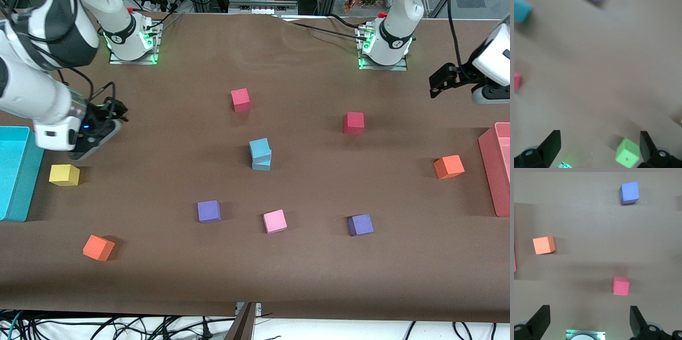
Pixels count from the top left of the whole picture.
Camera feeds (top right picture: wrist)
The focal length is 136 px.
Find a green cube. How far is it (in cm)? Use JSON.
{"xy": [627, 151], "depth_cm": 44.5}
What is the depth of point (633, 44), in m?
0.41
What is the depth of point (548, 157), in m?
0.12
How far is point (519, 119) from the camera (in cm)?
55.8
